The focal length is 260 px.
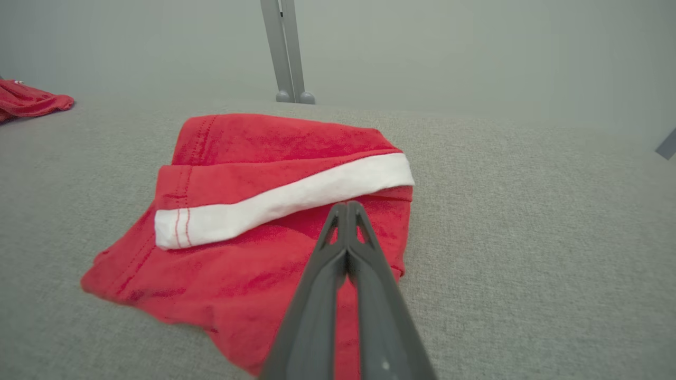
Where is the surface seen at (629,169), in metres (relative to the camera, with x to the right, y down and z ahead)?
(0.297, -0.022, 0.251)

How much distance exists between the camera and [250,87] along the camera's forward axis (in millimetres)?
706

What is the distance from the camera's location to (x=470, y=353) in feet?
0.45

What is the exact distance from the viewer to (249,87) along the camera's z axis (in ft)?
2.32

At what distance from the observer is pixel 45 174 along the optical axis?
0.837 ft

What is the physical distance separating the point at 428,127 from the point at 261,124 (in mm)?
208

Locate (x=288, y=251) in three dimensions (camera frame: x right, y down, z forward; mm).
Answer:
(-27, 34, 143)

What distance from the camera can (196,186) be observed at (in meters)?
0.16

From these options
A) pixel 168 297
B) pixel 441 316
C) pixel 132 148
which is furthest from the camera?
pixel 132 148

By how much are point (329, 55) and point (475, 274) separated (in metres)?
0.59

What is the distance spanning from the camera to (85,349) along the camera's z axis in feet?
0.46

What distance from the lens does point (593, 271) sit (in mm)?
168

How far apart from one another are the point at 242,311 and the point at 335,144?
0.11 m

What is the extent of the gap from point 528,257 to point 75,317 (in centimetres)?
29.8

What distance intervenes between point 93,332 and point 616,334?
30.7 centimetres

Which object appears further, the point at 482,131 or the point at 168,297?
the point at 482,131

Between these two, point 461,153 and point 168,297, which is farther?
point 461,153

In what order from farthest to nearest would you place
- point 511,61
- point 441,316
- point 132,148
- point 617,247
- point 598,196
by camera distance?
point 511,61 > point 132,148 > point 598,196 > point 617,247 > point 441,316

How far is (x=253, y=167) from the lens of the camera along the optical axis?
0.16 metres

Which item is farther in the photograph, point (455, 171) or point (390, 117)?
point (390, 117)

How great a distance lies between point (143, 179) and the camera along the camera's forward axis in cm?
23.9

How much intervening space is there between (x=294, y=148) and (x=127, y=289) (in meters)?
0.12

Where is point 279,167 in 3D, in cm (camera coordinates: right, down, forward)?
(-3.6, -1.4, 16.1)
